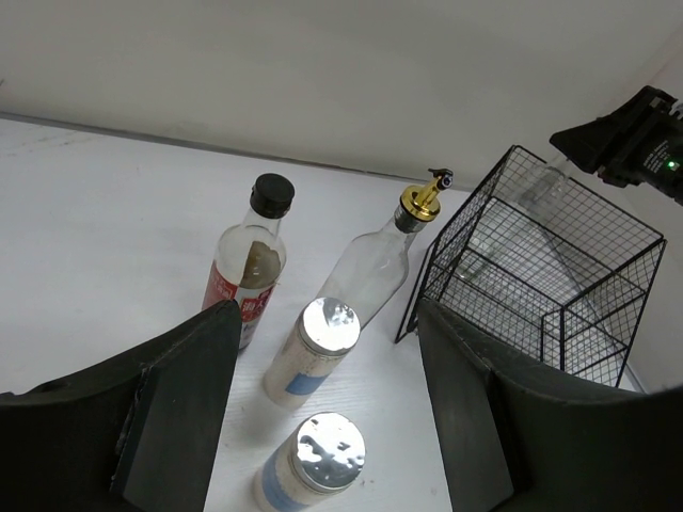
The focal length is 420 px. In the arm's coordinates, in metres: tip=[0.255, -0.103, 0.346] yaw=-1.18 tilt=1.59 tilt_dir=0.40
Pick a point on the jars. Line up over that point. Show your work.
Jars: pixel (316, 464)
Spot straight below the gripper: (208, 496)
Error right in the image ≈ 0.062 m
Error up in the image ≈ 0.000 m
Image right, in the arm's axes = (cos(yaw), sin(yaw)) = (cos(-1.18), sin(-1.18)) = (0.381, -0.925)
Image up, in the arm's axes = (-sin(yaw), cos(yaw)) = (0.925, 0.381)
Move = error right × image right + error up × image up = 0.062 × (0.381, -0.925) + 0.000 × (0.925, 0.381) = (0.024, -0.057) m
Target = tip + move = (0.255, -0.103) + (0.024, -0.057) = (0.279, -0.160) m
Length of the move = √(0.024² + (-0.057)²) = 0.062 m
Lined up before the move (within 0.02 m)? 0.062 ≥ 0.02, so no
